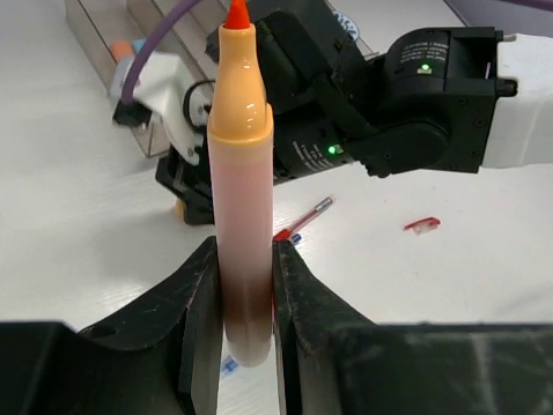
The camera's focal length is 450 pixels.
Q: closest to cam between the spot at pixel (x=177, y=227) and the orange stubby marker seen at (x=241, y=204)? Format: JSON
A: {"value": "orange stubby marker seen at (x=241, y=204)"}
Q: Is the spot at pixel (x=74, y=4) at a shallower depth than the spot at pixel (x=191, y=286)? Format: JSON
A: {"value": false}
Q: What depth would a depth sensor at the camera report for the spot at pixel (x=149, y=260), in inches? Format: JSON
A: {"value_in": 16.3}
